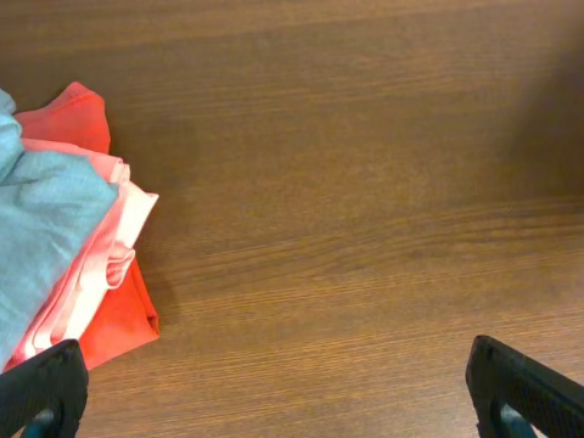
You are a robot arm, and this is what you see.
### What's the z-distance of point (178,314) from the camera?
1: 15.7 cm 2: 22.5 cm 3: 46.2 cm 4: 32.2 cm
4

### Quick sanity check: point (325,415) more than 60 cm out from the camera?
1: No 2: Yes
1

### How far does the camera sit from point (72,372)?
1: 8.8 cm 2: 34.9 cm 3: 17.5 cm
1

